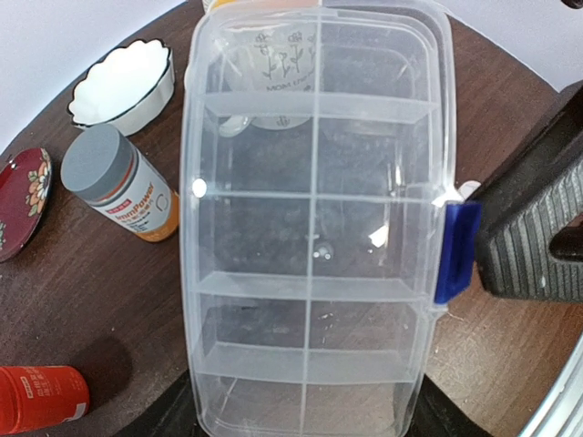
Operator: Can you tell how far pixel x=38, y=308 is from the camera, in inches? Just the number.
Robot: 9.4
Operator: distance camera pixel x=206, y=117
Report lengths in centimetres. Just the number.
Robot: 7.5
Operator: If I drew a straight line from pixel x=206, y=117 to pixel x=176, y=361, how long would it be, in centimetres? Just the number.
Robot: 21.3
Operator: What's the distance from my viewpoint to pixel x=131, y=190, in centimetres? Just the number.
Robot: 18.2
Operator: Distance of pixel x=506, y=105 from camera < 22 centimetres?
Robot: No
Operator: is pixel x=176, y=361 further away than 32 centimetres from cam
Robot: No
